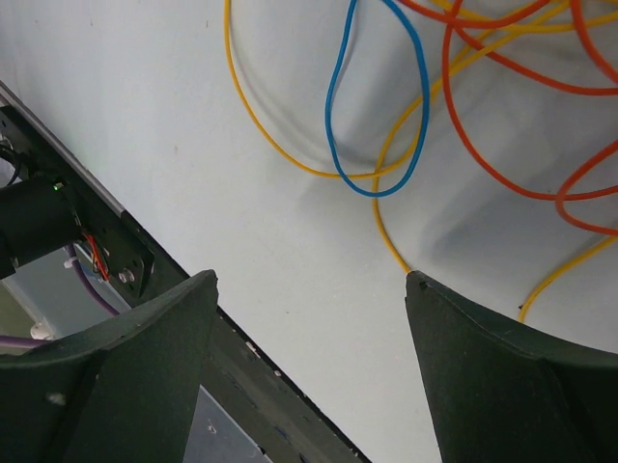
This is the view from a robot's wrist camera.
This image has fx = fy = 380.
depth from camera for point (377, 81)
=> approximately 13.6 cm
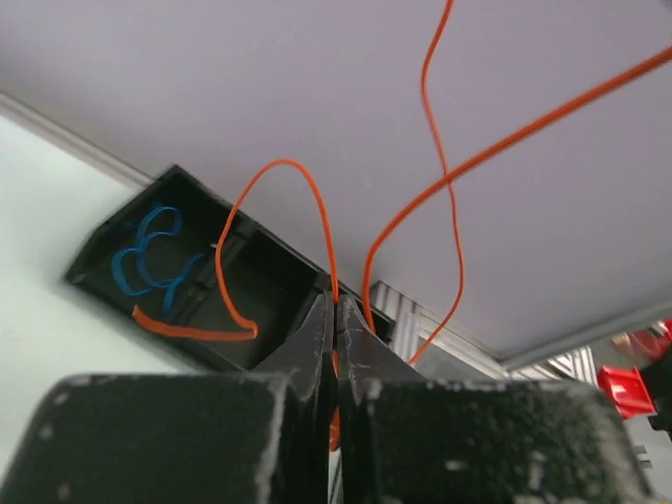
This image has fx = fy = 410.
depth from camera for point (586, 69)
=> approximately 40.0 cm
